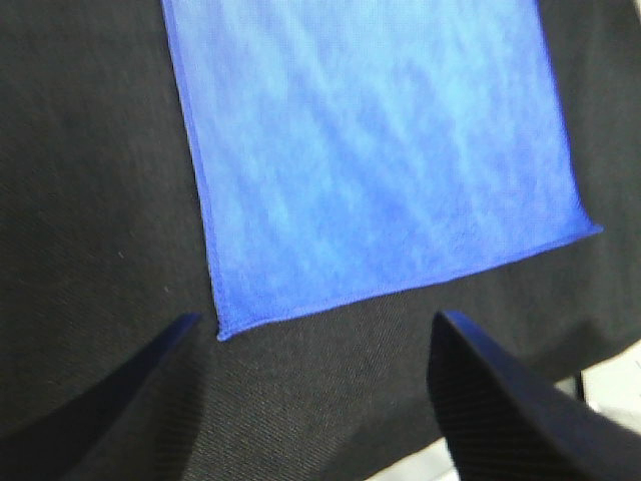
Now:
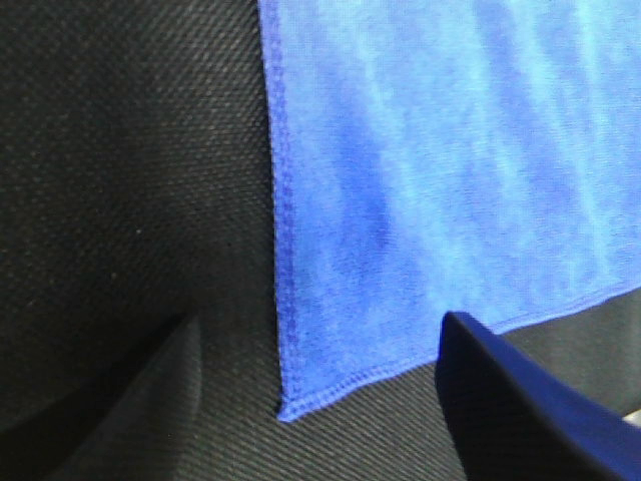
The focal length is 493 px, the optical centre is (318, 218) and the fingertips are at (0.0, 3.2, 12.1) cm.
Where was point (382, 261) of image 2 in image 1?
[273, 249]
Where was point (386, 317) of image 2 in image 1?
[281, 282]
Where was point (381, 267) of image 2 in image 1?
[273, 252]
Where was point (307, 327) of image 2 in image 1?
[230, 287]
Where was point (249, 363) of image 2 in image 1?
[199, 313]
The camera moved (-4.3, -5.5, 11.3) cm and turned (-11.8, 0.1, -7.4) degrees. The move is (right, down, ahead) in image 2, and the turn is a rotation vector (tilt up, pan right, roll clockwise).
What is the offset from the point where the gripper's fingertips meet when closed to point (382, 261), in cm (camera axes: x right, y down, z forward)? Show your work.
In image 1: (273, 249)
Lens distortion: small
Corrected for the turn = (273, 249) rotated by (11.8, -0.1, 7.4) degrees = (275, 141)
Parallax in y = 141 - 261 = -120 px
Pixels from centre = 141 - 218 = -77 px
Depth = (focal length × move down - pixels from centre × move ahead) / parallax = (493 × (-5.5) - (-77) × 11.3) / (-120) = (-2711.5 - (-870.1)) / (-120) = -1841.4 / (-120) = 15.3 cm
Right of the camera = (x - centre x) × depth / focal length = (382 - 318) × 15.3 / 493 = 2.0 cm
Down from the camera = (y - centre y) × depth / focal length = (261 - 218) × 15.3 / 493 = 1.3 cm
From the fingertips = (right, down, depth) - fingertips = (2.0, 1.3, 15.3) - (0.0, 3.2, 12.1) = (2.0, -1.9, 3.2) cm
Is that point where the fingertips would close? no
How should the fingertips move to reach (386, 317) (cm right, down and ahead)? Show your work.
In image 1: (281, 282)
Lens distortion: small
Corrected for the turn = (281, 282) rotated by (11.8, -0.1, 7.4) degrees = (279, 175)
Parallax in y = 175 - 317 = -142 px
Pixels from centre = 175 - 218 = -43 px
Depth = (focal length × move down - pixels from centre × move ahead) / parallax = (493 × (-5.5) - (-43) × 11.3) / (-142) = (-2711.5 - (-485.9)) / (-142) = -2225.6 / (-142) = 15.7 cm
Right of the camera = (x - centre x) × depth / focal length = (386 - 318) × 15.7 / 493 = 2.2 cm
Down from the camera = (y - centre y) × depth / focal length = (317 - 218) × 15.7 / 493 = 3.2 cm
From the fingertips = (right, down, depth) - fingertips = (2.2, 3.2, 15.7) - (0.0, 3.2, 12.1) = (2.2, 0.0, 3.6) cm
Is that point where the fingertips would close? no
